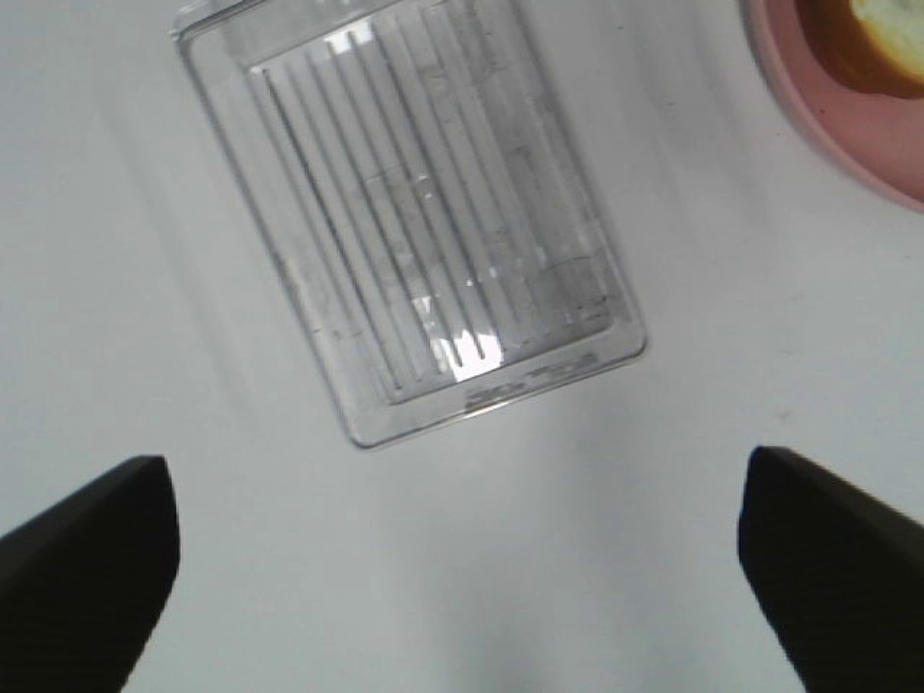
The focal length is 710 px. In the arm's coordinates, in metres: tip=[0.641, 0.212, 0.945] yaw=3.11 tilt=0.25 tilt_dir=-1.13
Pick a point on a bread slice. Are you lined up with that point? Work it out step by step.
Bread slice: pixel (868, 42)
Going straight down, the gripper lands at: (502, 320)
Error right in the image ≈ 0.135 m
Error up in the image ≈ 0.115 m
Image right, in the arm's axes = (cos(yaw), sin(yaw)) = (cos(3.11), sin(3.11)) = (-1.000, 0.032)
Image up, in the arm's axes = (-sin(yaw), cos(yaw)) = (-0.032, -1.000)
Move = error right × image right + error up × image up = 0.135 × (-1.000, 0.032) + 0.115 × (-0.032, -1.000) = (-0.139, -0.111) m
New position = tip + move = (0.641, 0.212) + (-0.139, -0.111) = (0.502, 0.101) m
Distance to move = √((-0.139)² + (-0.111)²) = 0.178 m
Lined up (within 0.02 m)? 0.178 ≥ 0.02, so no
